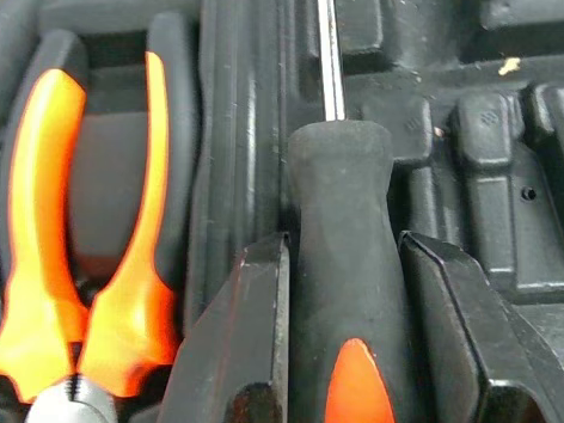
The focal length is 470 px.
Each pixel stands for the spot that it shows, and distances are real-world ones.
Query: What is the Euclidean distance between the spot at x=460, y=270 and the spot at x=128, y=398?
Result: Approximately 7.3 centimetres.
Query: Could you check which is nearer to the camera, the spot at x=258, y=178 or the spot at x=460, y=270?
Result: The spot at x=460, y=270 sits closer.
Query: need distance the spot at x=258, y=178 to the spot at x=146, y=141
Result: Roughly 3.3 centimetres in a straight line.
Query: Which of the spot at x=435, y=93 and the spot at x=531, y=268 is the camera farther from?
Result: The spot at x=435, y=93 is the more distant one.
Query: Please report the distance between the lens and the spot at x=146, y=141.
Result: Its depth is about 12.5 centimetres.
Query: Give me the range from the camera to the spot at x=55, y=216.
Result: Somewhere near 12.0 centimetres.
